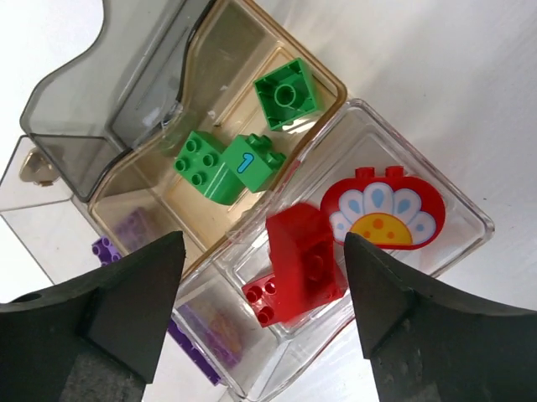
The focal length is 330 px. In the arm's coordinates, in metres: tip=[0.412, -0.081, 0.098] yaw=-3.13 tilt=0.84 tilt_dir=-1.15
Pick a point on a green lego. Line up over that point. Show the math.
Green lego: at (200, 163)
Going straight down, the gripper lands at: (284, 230)
Gap right in the picture ≈ -0.074 m
Gap up in the picture ≈ 0.034 m
Picture right, in the arm's axes = (cos(yaw), sin(yaw)) = (cos(-3.13), sin(-3.13)) = (-1.000, -0.012)
Picture up, in the arm's axes = (-sin(yaw), cos(yaw)) = (0.012, -1.000)
Move = gap right * picture right + gap up * picture up = -0.074 * (-1.000, -0.012) + 0.034 * (0.012, -1.000) = (0.074, -0.033) m
Goal = tip + move = (0.412, -0.081) + (0.074, -0.033) = (0.486, -0.114) m
Length of the move = sqrt(0.074^2 + (-0.033)^2) = 0.081 m
Lined up before moving (within 0.02 m)? 0.081 >= 0.02, so no
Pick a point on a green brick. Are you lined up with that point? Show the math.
Green brick: at (286, 91)
Going straight down, the gripper lands at: (284, 230)
Gap right in the picture ≈ -0.012 m
Gap up in the picture ≈ 0.077 m
Picture right, in the arm's axes = (cos(yaw), sin(yaw)) = (cos(-3.13), sin(-3.13)) = (-1.000, -0.012)
Picture up, in the arm's axes = (-sin(yaw), cos(yaw)) = (0.012, -1.000)
Move = gap right * picture right + gap up * picture up = -0.012 * (-1.000, -0.012) + 0.077 * (0.012, -1.000) = (0.013, -0.077) m
Goal = tip + move = (0.412, -0.081) + (0.013, -0.077) = (0.425, -0.158) m
Length of the move = sqrt(0.013^2 + (-0.077)^2) = 0.078 m
Lined up (within 0.02 m)? 0.078 >= 0.02, so no
